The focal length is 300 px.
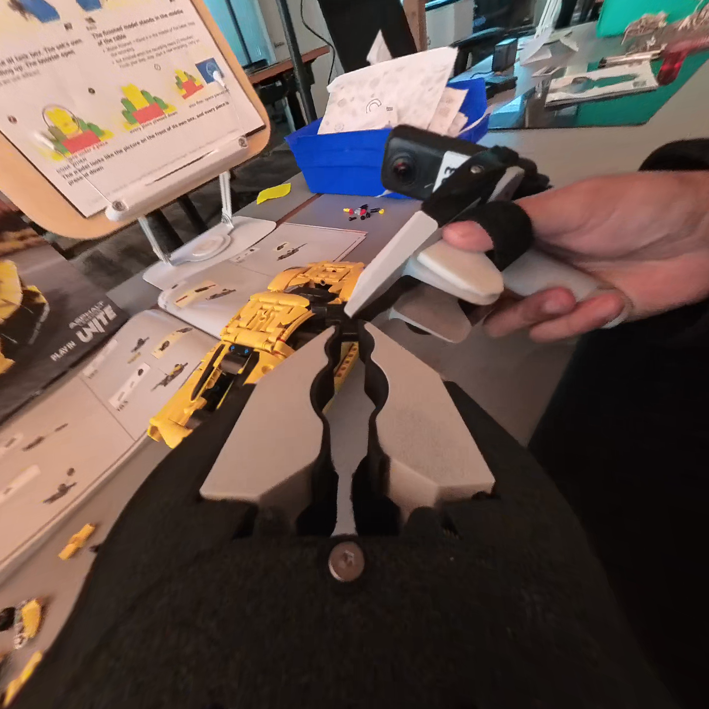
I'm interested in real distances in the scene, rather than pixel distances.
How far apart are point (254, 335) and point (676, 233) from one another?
0.836 feet

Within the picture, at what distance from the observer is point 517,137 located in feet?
1.825

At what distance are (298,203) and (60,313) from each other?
427 millimetres

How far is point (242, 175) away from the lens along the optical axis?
3.282 meters

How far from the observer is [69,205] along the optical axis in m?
0.343

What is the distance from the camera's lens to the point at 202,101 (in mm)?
406

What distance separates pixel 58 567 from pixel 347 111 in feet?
2.346

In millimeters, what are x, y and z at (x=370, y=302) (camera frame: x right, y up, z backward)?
(8, 26, -150)

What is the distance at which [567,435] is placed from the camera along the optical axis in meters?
0.182

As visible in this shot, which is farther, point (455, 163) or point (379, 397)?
point (455, 163)

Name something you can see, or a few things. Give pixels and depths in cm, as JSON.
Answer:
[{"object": "blue bin", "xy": [346, 161], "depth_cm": 50.1}, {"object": "yellow lego car", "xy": [269, 318], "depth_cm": 25.3}, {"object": "open instruction booklet", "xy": [115, 375], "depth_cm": 35.0}, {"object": "stand", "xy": [126, 96], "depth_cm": 36.1}]

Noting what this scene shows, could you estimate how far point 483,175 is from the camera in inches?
6.00

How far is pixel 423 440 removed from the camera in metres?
0.076

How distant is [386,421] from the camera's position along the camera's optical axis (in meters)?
0.082

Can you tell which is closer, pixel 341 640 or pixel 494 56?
pixel 341 640

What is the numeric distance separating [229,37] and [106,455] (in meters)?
4.960

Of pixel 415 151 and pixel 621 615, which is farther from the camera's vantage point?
pixel 415 151

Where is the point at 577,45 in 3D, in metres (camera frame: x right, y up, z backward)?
(0.688, 0.953, -0.917)
